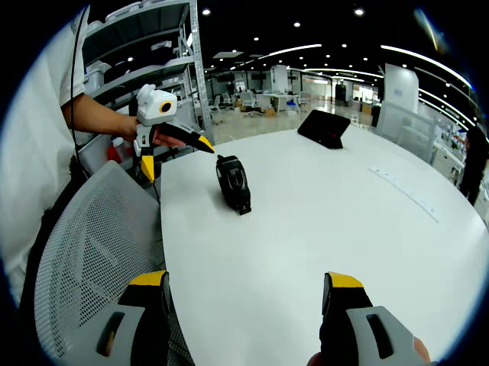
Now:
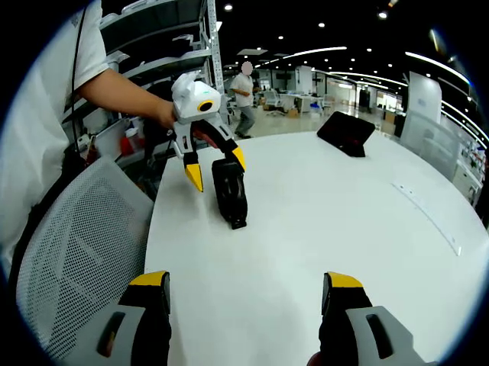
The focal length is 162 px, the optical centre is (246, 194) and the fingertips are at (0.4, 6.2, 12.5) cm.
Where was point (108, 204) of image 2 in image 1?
[118, 207]
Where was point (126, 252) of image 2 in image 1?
[140, 253]
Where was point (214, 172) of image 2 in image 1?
[219, 169]
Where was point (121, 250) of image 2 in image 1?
[135, 251]
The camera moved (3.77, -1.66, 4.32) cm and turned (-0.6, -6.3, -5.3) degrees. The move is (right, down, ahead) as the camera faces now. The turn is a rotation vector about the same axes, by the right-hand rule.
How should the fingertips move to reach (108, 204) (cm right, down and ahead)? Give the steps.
Same point in image 1: (118, 207)
Lens distortion: too large to triangulate
Depth by eye ≈ 21.0 cm
Right of the camera ≈ -24.6 cm
Down from the camera ≈ 1.9 cm
Offset = (right, down, depth) − fingertips = (-24.6, 1.9, 21.0) − (0.4, 6.2, 12.5) = (-25.0, -4.3, 8.5) cm
Would the fingertips close on that exact spot? no
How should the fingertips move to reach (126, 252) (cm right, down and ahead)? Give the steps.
Same point in image 1: (140, 253)
Lens distortion: too large to triangulate
Depth by eye ≈ 20.4 cm
Right of the camera ≈ -20.2 cm
Down from the camera ≈ 9.8 cm
Offset = (right, down, depth) − fingertips = (-20.2, 9.8, 20.4) − (0.4, 6.2, 12.5) = (-20.6, 3.6, 7.9) cm
Would the fingertips close on that exact spot? no
